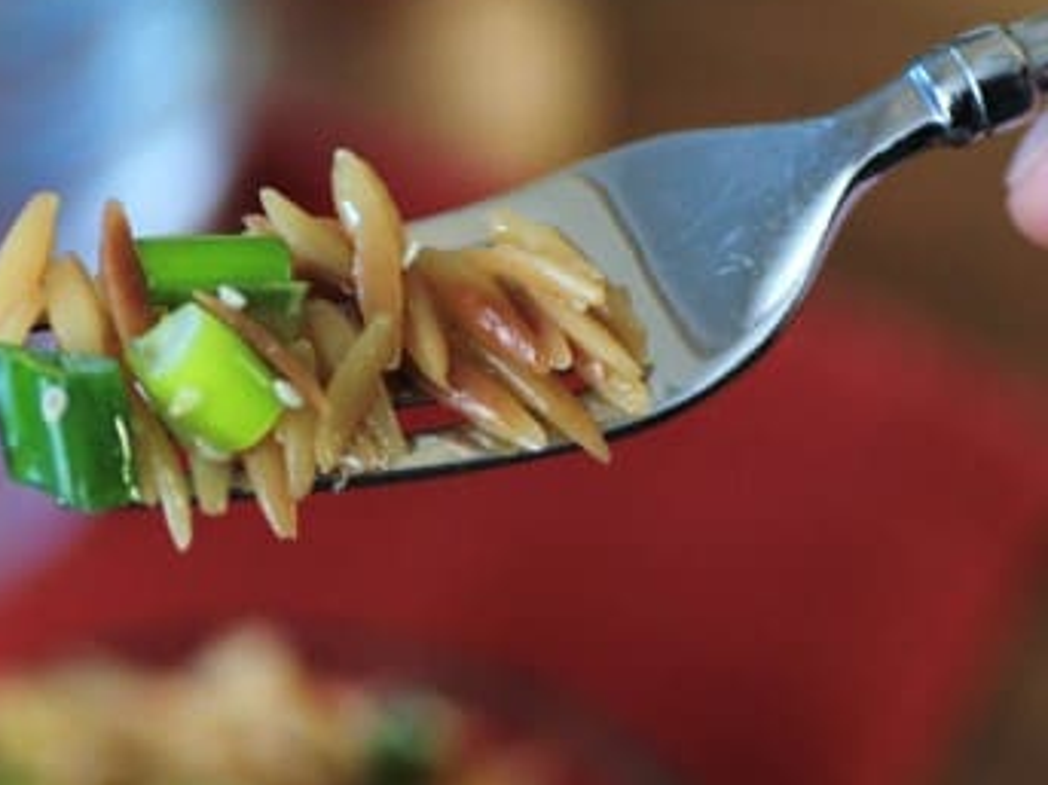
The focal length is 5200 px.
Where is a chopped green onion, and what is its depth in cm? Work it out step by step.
Pixel: (62, 423)
Edge pixels: (1, 343), (123, 502)
Apparent size = √((123 - 1)² + (502 - 343)²) = 200 px
Physical size ≈ 1.6 cm
Depth = focal length · physical size / apparent size = 5200 · 1.6 / 200 = 41.6 cm
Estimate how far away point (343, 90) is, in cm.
70.6
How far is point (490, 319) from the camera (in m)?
0.425
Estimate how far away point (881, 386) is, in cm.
64.9
